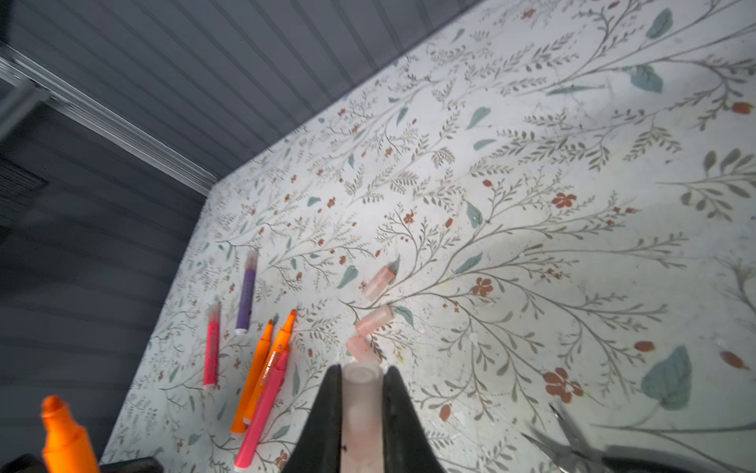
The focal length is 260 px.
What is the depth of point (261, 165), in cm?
63.4
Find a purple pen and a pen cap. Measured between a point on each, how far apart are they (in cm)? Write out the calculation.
Purple pen: at (245, 295), depth: about 40.7 cm
Pen cap: at (362, 409), depth: about 8.2 cm
Offset across the image: about 19.0 cm
Depth offset = 40.7 - 8.2 = 32.5 cm
Total distance = sqrt(offset across the image^2 + depth offset^2) = sqrt(19.0^2 + 32.5^2) = 37.6 cm
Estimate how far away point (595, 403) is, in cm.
15.5
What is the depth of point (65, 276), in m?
0.536
